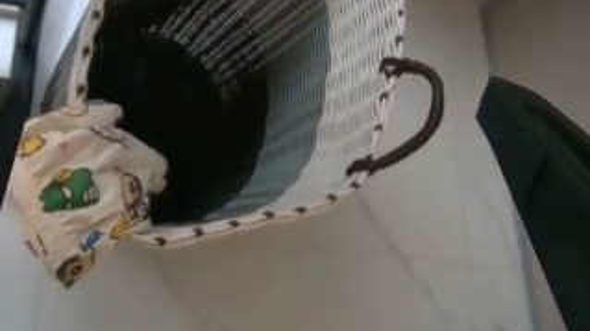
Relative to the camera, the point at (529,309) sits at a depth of 1.71 meters.
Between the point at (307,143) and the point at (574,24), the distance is 1.03 meters.
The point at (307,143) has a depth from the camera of 1.04 meters.
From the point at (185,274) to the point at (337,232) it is 0.39 meters.
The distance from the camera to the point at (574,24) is 1.69 meters.
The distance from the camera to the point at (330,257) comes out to 1.42 meters.
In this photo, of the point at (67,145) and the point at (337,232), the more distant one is the point at (337,232).
